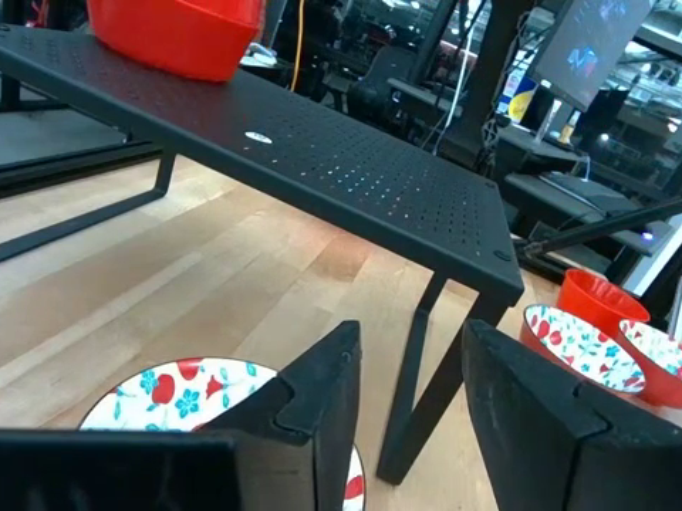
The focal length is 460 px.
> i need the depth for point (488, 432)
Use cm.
8.5 cm
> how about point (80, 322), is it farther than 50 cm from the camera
No
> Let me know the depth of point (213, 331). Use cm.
34.2 cm
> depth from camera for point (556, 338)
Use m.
0.468 m
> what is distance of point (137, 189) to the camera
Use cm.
48.4 cm
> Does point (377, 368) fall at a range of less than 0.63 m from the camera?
Yes
